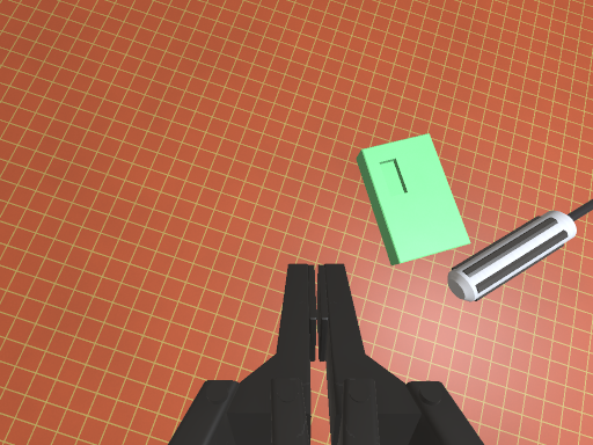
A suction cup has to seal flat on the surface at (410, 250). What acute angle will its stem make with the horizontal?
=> 90 degrees
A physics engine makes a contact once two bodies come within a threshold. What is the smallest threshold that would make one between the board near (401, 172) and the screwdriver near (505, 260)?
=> 6mm
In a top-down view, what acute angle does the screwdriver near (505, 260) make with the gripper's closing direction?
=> 29 degrees
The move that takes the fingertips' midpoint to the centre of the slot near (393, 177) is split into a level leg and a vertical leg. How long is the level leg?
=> 74mm
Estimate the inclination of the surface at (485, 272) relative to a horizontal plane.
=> 7 degrees
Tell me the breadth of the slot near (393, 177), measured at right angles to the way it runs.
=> 9mm
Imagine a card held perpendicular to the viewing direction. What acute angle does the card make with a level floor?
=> 13 degrees
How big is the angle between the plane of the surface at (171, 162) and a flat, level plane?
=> 0 degrees
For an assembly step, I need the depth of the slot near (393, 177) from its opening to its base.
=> 4mm
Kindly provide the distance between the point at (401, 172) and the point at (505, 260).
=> 66mm
